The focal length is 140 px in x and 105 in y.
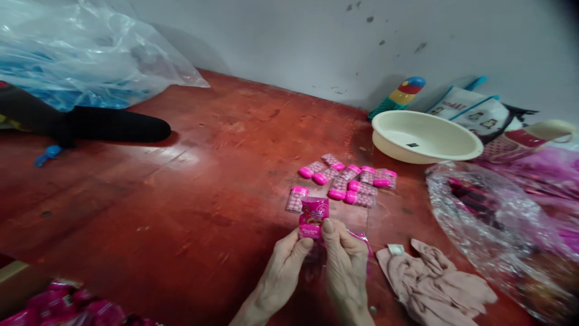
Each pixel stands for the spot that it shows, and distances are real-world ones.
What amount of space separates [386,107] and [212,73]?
0.863 meters

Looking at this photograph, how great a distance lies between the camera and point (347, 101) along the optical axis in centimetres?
67.7

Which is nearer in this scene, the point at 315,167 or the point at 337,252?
the point at 337,252

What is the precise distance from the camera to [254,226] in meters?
0.278

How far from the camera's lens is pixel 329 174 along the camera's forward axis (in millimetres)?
380

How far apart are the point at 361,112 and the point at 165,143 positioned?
0.776m

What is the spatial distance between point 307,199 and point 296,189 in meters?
0.143

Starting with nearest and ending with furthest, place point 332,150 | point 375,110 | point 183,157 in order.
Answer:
point 183,157, point 332,150, point 375,110

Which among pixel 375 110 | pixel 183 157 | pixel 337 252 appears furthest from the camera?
pixel 375 110

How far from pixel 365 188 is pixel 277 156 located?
10.16 inches

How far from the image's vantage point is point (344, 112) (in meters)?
0.641

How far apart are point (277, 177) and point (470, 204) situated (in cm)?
48.0

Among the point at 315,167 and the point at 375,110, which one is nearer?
the point at 315,167

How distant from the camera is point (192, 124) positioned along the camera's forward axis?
0.448 metres

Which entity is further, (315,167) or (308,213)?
(315,167)

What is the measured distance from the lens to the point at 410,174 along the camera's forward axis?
44.1 centimetres

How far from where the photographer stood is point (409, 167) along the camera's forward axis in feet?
1.519

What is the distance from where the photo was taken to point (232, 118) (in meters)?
0.493

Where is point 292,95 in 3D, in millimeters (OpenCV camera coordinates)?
(1, -414, 671)

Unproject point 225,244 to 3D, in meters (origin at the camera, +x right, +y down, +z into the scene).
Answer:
(-0.119, 0.195, 0.251)

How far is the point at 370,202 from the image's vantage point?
0.343m

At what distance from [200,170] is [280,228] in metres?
0.253

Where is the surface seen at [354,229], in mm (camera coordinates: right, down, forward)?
(131, 189, 302)
